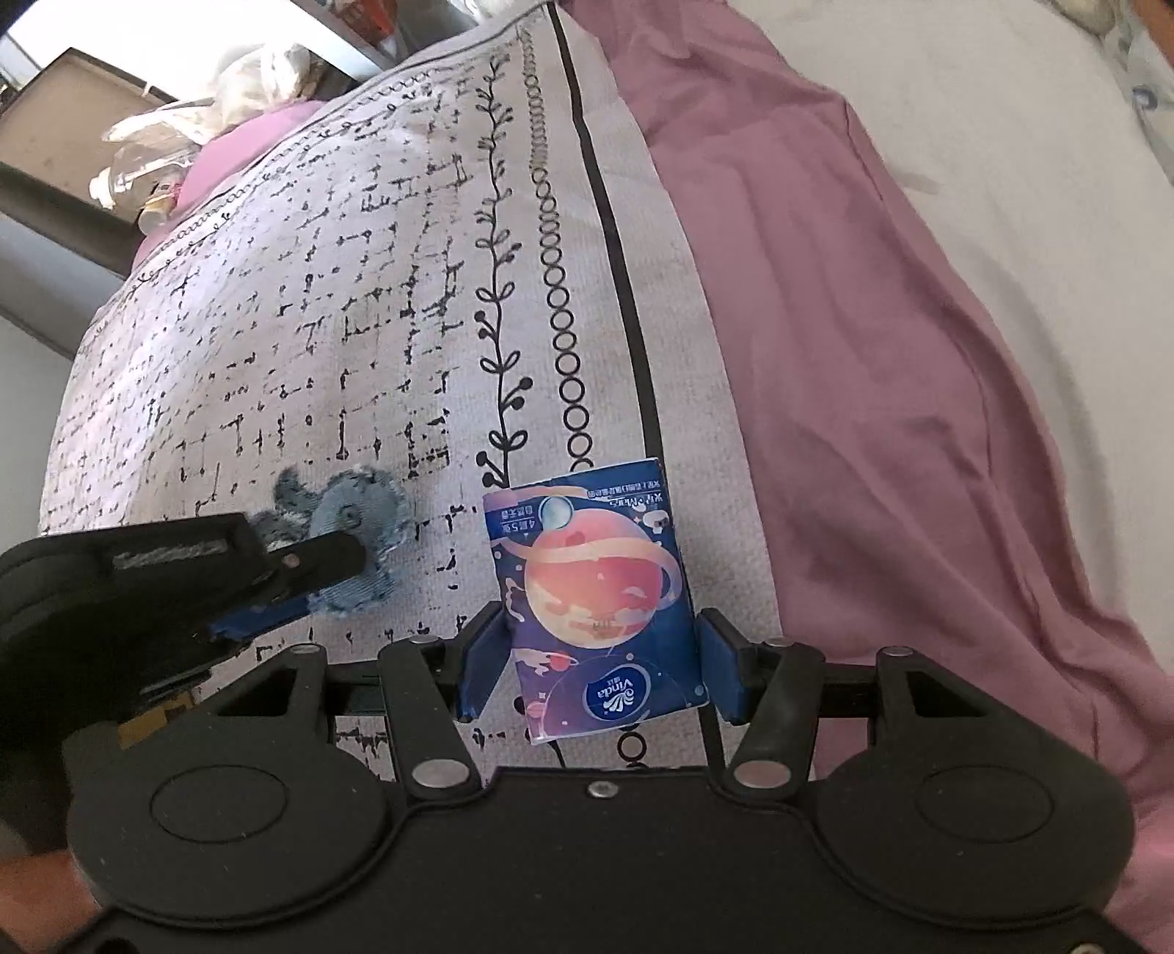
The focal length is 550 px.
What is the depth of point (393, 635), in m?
0.207
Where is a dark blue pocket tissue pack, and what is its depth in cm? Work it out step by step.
Position in the image: (602, 588)
Opposite edges: (570, 475), (622, 728)
Size in pixels = sqrt((622 - 570)^2 + (728 - 475)^2) = 258 px
Actual size: about 6.4 cm
Distance from the camera = focal length * actual size / size in pixels = 550 * 6.4 / 258 = 13.6 cm
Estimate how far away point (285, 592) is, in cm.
13.2
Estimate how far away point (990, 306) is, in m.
0.182
